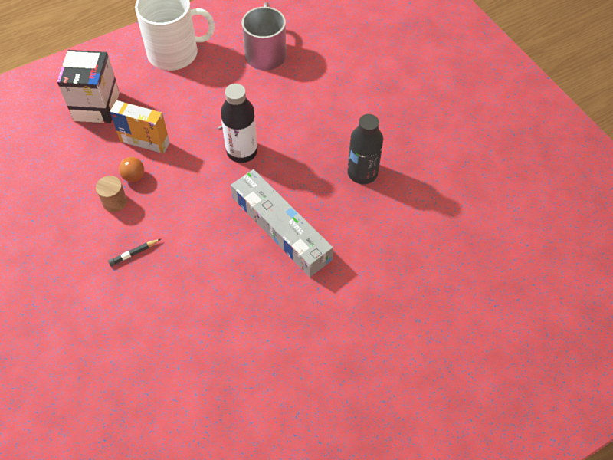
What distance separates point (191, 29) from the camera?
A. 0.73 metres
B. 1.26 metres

B

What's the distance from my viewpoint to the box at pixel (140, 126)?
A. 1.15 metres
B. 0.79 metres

A

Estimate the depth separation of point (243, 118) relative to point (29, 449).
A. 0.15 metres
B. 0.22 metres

A

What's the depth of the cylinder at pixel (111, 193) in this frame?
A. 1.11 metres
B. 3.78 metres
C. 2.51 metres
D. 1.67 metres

A

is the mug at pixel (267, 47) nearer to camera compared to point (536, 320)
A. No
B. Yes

A

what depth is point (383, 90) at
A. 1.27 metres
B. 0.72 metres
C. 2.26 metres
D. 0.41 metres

A

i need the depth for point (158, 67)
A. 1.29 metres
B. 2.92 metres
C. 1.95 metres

A

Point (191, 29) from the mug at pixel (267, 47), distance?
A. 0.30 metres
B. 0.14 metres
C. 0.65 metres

B

